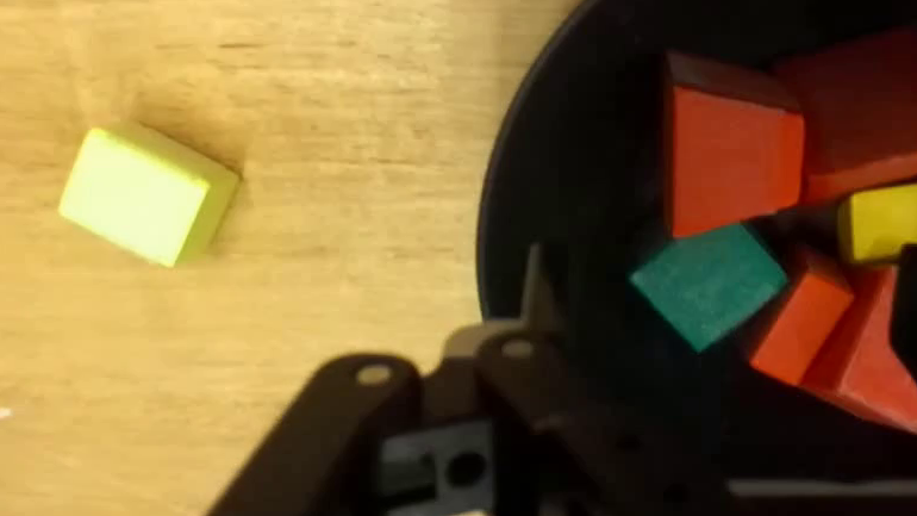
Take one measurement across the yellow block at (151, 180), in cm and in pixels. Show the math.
Real size ≈ 3.3 cm
Edge pixels: (119, 247), (173, 138)
Apparent size = √((173 - 119)² + (247 - 138)²) = 122 px
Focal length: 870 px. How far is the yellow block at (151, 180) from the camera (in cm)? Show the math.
Depth = focal length · real size / apparent size = 870 · 3.3 / 122 = 23.5 cm
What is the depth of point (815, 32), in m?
0.24
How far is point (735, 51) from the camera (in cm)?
24.4
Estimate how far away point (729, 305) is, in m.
0.24
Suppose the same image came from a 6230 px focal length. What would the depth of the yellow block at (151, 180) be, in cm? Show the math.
Depth = focal length · real size / apparent size = 6230 · 3.3 / 122 = 168.5 cm
